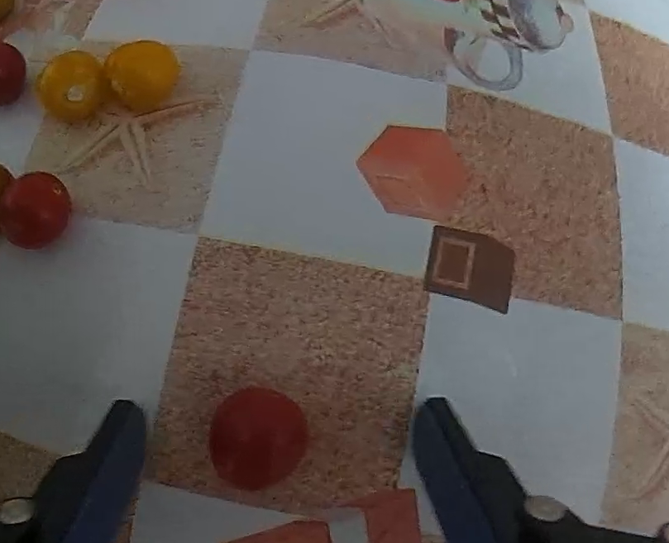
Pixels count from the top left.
What's the camera depth reading for point (x=25, y=159)? In cm, please.
Answer: 14 cm
Along the viewing direction, how far away is point (x=43, y=161)? In cm, please.
Answer: 14 cm
what's the real distance point (x=69, y=272) to point (x=25, y=159)
In cm, please.
Answer: 4 cm
dist point (x=647, y=28) to point (x=504, y=119)? In cm, please.
Answer: 11 cm
Depth of point (x=69, y=272) from the viewer? In cm, please.
Answer: 13 cm
